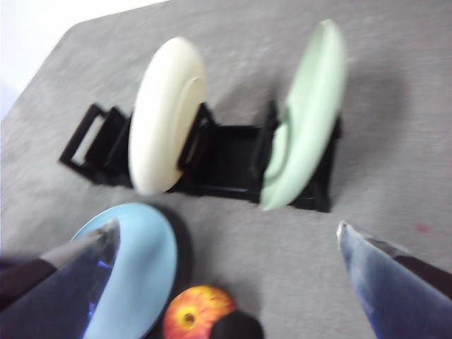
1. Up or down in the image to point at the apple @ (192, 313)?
down
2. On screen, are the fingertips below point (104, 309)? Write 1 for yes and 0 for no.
0
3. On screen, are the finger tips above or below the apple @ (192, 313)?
above
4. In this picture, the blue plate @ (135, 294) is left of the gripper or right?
left
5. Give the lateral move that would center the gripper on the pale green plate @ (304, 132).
56 millimeters right
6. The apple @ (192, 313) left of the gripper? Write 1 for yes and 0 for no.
1
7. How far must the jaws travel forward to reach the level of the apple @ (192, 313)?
about 120 millimeters
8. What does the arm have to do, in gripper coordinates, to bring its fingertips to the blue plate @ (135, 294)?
122 millimeters left / 228 millimeters down / 209 millimeters forward
